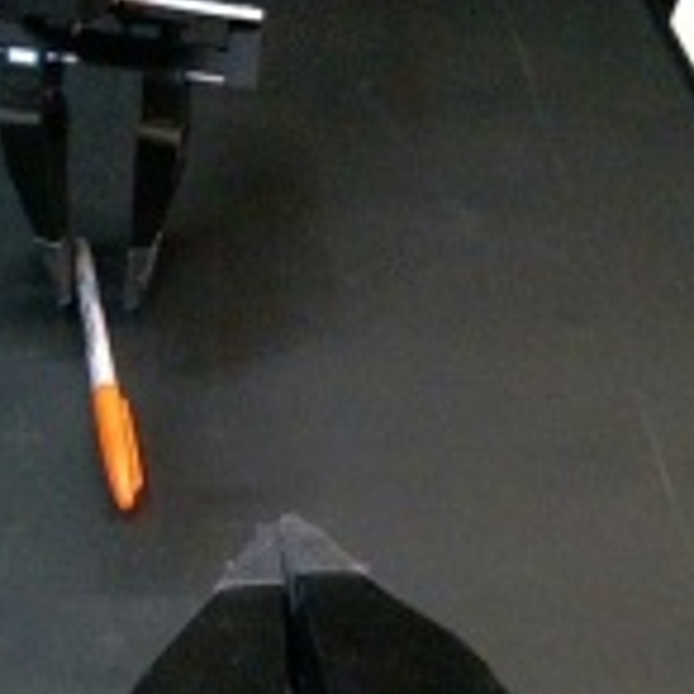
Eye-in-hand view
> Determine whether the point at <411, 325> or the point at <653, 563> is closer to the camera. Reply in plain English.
Closer: the point at <653, 563>
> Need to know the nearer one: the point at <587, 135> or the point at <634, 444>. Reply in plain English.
The closer one is the point at <634, 444>.
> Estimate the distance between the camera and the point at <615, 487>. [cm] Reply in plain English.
36.9 cm, roughly.
